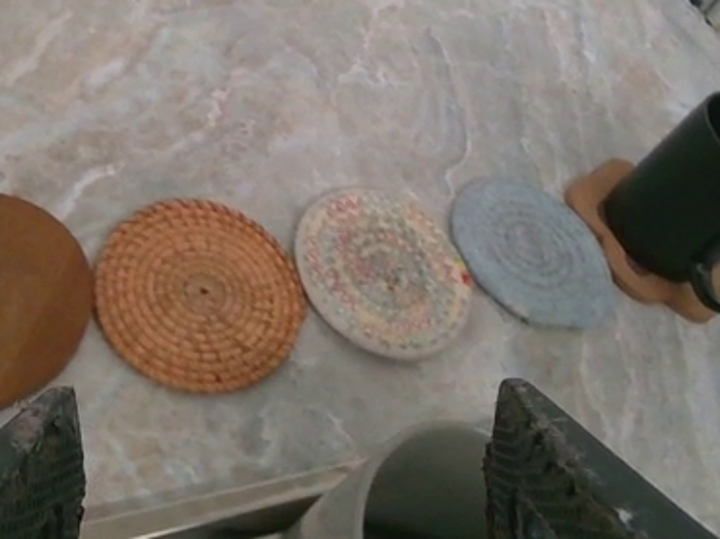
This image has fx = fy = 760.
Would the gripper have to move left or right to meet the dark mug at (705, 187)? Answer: right
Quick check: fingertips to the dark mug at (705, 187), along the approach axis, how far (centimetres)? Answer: around 31.4 cm
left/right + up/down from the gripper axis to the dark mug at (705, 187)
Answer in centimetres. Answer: right: 24.7 cm / down: 14.1 cm
